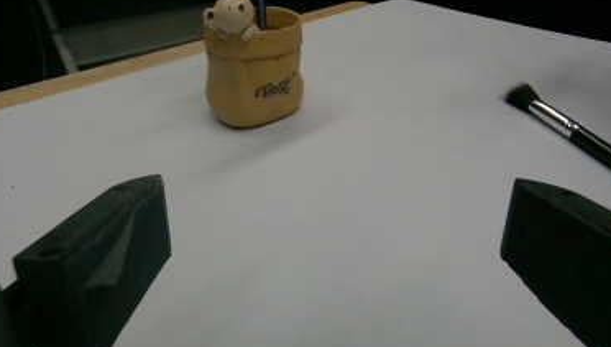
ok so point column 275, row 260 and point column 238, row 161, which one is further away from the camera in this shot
Point column 238, row 161
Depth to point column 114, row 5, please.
145.6 cm
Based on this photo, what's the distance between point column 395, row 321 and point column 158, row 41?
177.8 cm
